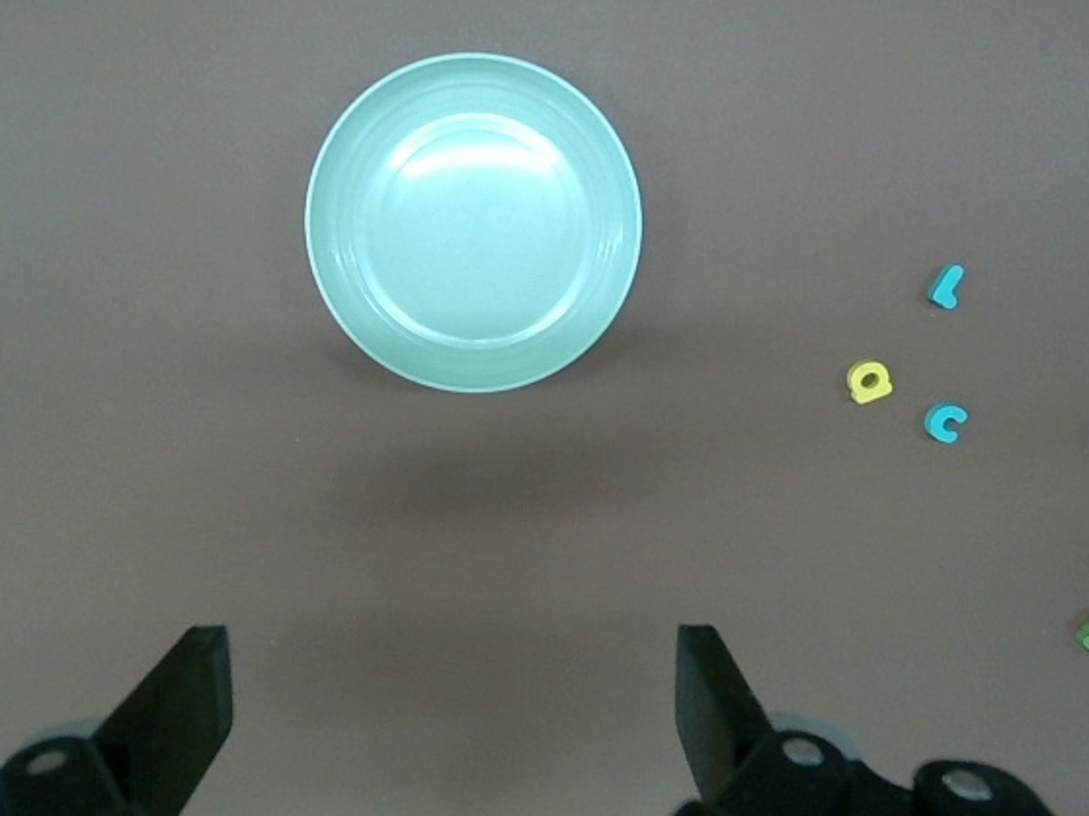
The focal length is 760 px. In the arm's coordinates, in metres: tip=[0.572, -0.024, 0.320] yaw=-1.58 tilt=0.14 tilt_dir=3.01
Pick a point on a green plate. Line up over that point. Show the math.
Green plate: at (473, 202)
Where the gripper would land: (495, 340)
Error right in the image ≈ -0.012 m
Error up in the image ≈ 0.085 m
Image right, in the arm's axes = (cos(yaw), sin(yaw)) = (cos(-1.58), sin(-1.58)) = (-0.009, -1.000)
Image up, in the arm's axes = (-sin(yaw), cos(yaw)) = (1.000, -0.009)
Move = error right * image right + error up * image up = -0.012 * (-0.009, -1.000) + 0.085 * (1.000, -0.009) = (0.085, 0.011) m
Target = tip + move = (0.572, -0.024) + (0.085, 0.011) = (0.657, -0.013) m
Distance to move = sqrt(0.085^2 + 0.011^2) = 0.086 m
Lined up to begin with (within 0.02 m)? 0.086 >= 0.02, so no
